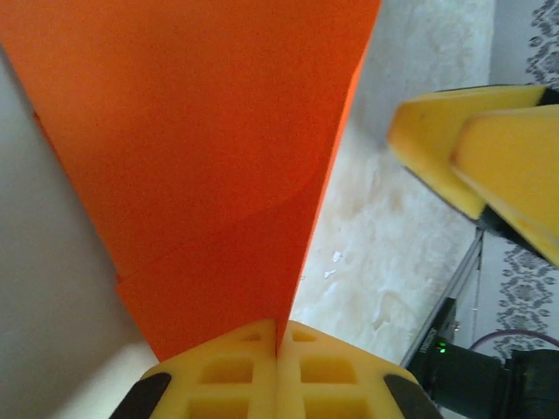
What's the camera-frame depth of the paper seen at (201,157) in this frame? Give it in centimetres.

9.2 cm.

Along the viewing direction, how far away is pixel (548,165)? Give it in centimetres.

8.0 cm.

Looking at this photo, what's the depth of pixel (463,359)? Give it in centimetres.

32.9 cm.

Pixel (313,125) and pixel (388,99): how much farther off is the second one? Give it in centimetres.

11.6 cm.

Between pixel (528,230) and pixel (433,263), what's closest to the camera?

Pixel (528,230).

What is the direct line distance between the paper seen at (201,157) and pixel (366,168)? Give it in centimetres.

12.8 cm.

